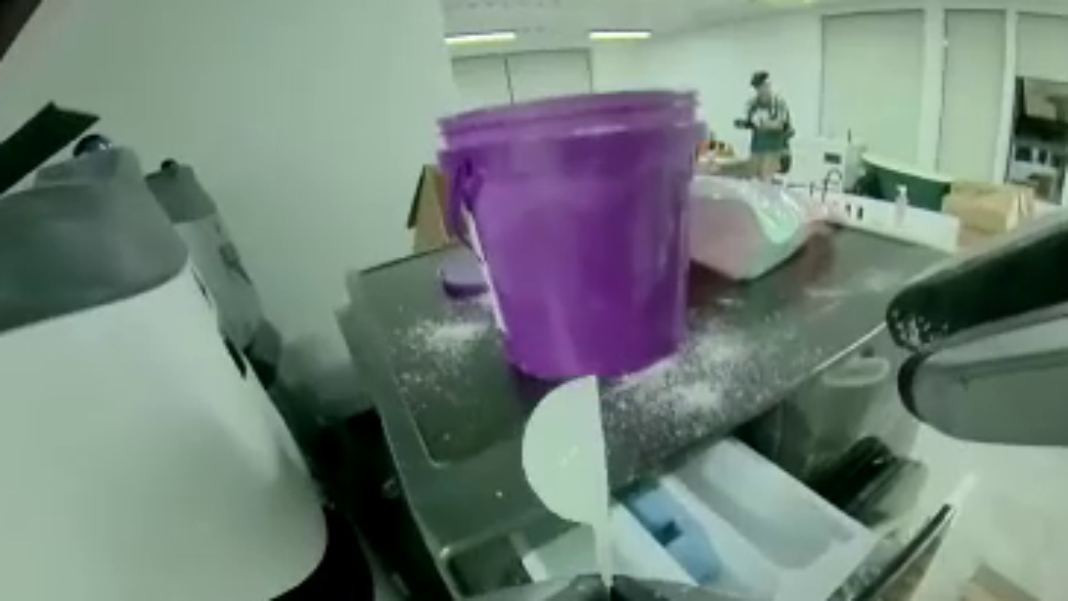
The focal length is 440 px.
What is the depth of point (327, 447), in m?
1.281
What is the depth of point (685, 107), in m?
0.214
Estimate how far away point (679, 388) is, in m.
0.267
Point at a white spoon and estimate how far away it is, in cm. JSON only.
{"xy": [564, 455], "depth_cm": 13.4}
